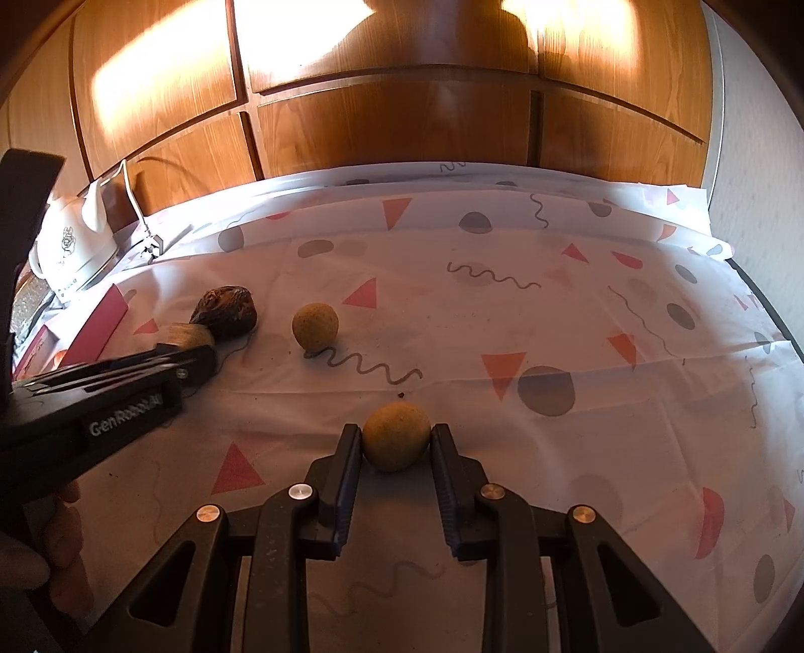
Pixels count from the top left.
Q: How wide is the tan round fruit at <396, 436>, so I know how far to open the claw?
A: 0.026 m
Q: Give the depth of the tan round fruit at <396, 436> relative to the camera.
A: 0.111 m
